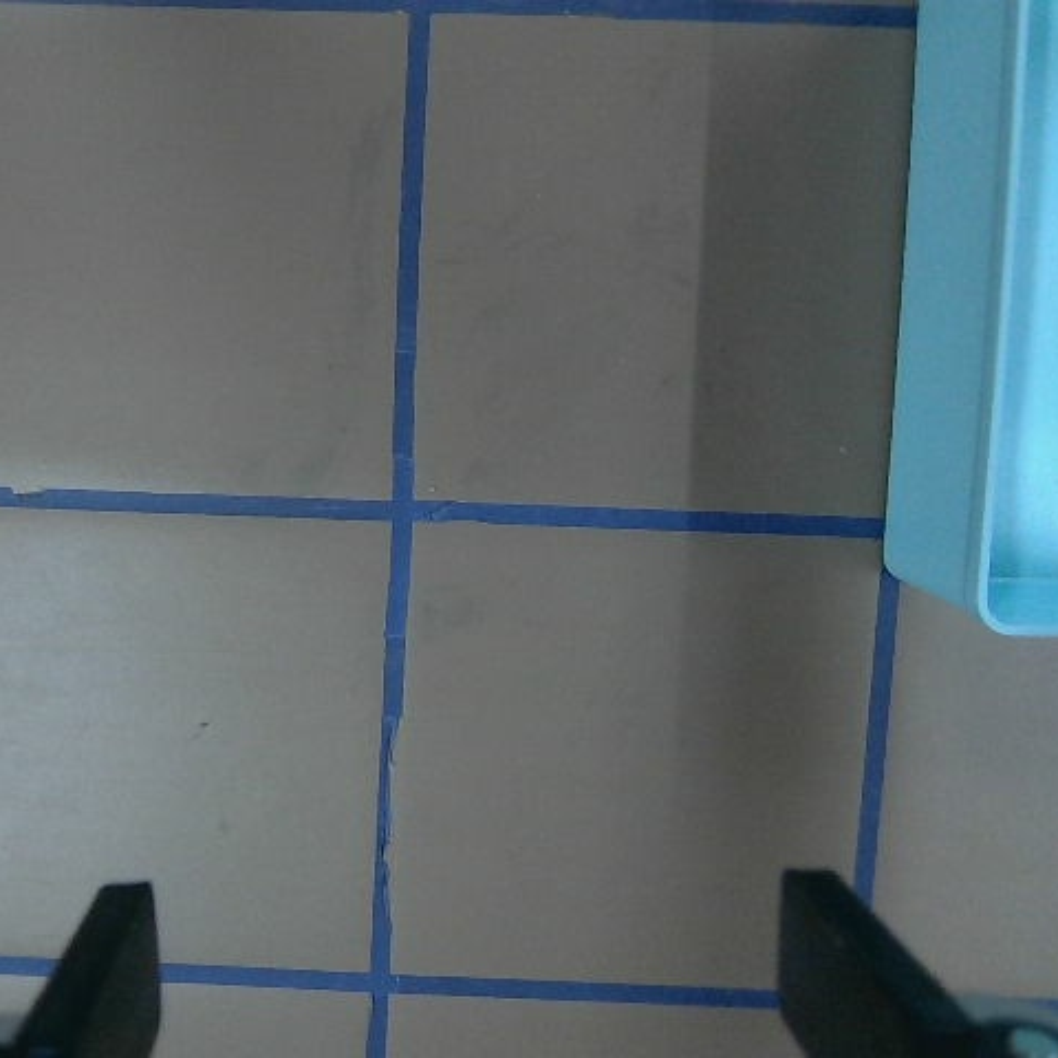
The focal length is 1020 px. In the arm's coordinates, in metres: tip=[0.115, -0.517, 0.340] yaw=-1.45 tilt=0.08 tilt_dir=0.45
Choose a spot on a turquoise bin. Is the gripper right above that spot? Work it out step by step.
Turquoise bin: pixel (986, 505)
Where the gripper would land: (431, 631)
Error right in the picture ≈ 0.217 m
Error up in the picture ≈ 0.058 m
Picture right, in the arm's axes = (cos(yaw), sin(yaw)) = (cos(-1.45), sin(-1.45)) = (0.121, -0.993)
Picture up, in the arm's axes = (-sin(yaw), cos(yaw)) = (0.993, 0.121)
Move = error right · picture right + error up · picture up = 0.217 · (0.121, -0.993) + 0.058 · (0.993, 0.121) = (0.084, -0.208) m
Target = tip + move = (0.115, -0.517) + (0.084, -0.208) = (0.199, -0.725) m
Length of the move = √(0.084² + (-0.208)²) = 0.224 m
Lined up (within 0.02 m)? 0.224 ≥ 0.02, so no
